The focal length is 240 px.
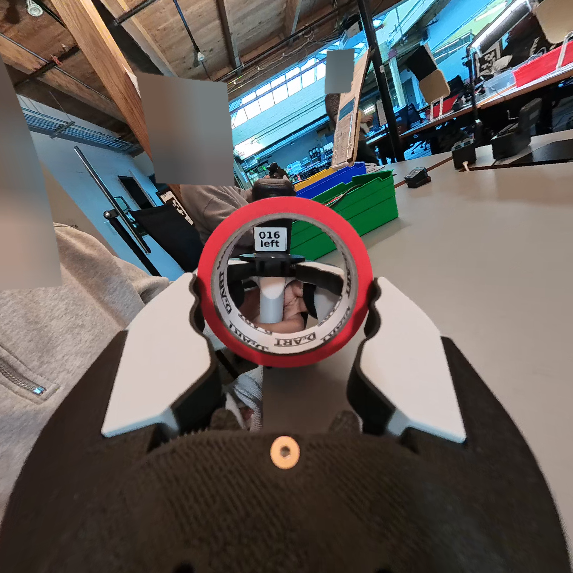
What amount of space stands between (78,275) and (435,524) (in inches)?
15.94

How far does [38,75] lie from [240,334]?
183.68 inches

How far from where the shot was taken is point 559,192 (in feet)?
1.11

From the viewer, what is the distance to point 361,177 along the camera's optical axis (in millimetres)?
635

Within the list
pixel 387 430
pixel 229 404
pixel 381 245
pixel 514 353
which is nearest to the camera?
pixel 387 430

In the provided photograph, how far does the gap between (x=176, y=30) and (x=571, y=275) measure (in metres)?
5.47

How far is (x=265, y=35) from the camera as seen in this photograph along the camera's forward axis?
4666 millimetres

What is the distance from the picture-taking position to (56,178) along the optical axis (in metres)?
3.23

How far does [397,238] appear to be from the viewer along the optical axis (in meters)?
0.46

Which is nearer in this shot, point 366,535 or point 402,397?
point 366,535

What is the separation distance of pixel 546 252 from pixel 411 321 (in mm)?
287

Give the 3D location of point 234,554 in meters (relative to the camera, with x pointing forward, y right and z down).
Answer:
(0.038, -0.008, 0.043)

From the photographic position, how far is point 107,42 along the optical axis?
1470 millimetres

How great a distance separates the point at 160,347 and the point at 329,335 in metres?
0.09

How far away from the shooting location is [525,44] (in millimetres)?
1912

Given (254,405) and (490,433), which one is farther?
(254,405)

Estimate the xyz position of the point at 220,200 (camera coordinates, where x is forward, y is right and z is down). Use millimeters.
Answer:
(1070, -293, -382)

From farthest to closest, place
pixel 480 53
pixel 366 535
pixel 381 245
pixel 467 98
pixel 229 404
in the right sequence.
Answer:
pixel 467 98 → pixel 480 53 → pixel 381 245 → pixel 229 404 → pixel 366 535

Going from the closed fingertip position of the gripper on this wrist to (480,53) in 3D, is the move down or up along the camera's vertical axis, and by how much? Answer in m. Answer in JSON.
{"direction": "up", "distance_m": 1.544}

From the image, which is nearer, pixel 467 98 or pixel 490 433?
pixel 490 433

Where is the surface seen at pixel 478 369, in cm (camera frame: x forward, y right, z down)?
(18.7, 14.9, 6.5)

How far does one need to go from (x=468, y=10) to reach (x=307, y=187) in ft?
23.31

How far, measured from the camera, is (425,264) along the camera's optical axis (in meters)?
0.34

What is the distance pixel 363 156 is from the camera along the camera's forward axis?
3086 mm

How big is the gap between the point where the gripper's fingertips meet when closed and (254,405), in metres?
0.29

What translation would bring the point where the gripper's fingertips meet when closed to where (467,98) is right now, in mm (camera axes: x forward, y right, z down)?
(2128, 1715, -1772)

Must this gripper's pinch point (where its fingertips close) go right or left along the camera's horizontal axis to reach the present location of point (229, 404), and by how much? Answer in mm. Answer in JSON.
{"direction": "left", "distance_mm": 81}
